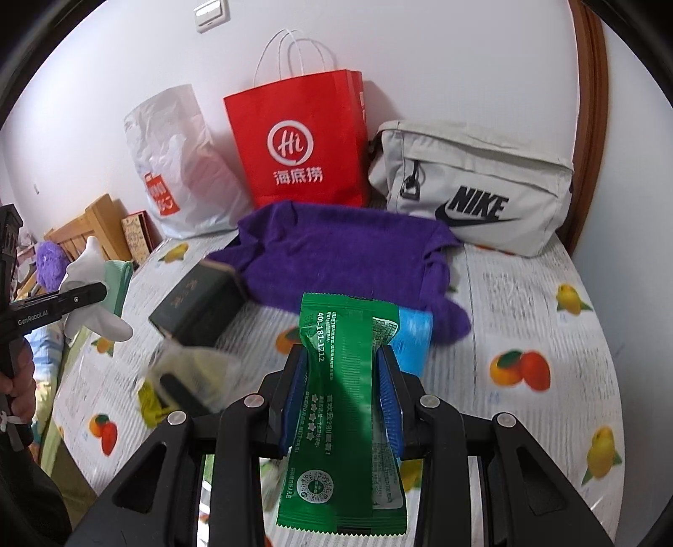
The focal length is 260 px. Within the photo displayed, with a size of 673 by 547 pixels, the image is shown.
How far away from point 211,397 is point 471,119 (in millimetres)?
610

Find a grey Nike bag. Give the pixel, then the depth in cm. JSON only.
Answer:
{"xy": [475, 189], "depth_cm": 32.6}

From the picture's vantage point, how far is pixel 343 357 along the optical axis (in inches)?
4.45

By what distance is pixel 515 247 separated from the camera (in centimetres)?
35.1

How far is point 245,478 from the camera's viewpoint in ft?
0.15

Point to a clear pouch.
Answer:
(194,374)

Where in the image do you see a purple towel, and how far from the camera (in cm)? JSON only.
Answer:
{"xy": [336, 252], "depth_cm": 40.1}

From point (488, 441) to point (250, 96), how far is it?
50.3cm

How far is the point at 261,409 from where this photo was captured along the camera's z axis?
2.87 inches

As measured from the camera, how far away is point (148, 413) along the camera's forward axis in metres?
0.18

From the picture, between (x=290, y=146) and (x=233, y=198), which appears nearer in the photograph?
(x=290, y=146)

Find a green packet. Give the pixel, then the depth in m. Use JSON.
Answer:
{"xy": [343, 404], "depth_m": 0.099}

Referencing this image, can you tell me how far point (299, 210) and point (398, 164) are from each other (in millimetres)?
199

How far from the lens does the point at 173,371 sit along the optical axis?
224mm

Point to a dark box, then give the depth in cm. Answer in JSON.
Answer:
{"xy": [197, 303], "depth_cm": 27.2}

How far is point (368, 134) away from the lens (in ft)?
1.49

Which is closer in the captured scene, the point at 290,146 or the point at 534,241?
the point at 534,241

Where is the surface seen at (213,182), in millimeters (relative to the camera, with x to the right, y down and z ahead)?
(-250, -202, 432)

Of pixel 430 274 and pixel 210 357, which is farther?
pixel 430 274

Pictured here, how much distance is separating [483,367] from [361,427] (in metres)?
0.21

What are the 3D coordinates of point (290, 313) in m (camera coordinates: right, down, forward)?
(-0.066, 0.035, 0.328)

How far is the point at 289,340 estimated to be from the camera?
0.30m
